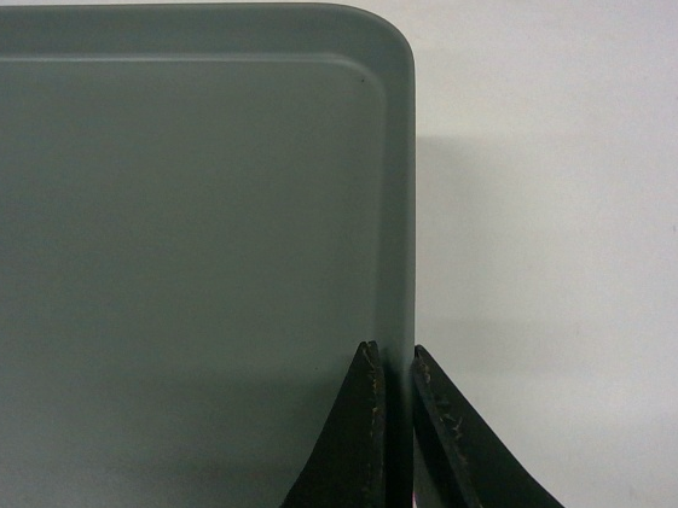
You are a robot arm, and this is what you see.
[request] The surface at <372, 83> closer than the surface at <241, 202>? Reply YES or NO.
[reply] NO
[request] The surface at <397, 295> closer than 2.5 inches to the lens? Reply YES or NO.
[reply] NO
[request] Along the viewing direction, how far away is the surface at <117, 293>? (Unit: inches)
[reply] about 4.7 inches
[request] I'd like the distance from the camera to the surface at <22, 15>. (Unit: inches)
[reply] about 6.7 inches
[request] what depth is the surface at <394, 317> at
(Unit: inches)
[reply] about 4.2 inches
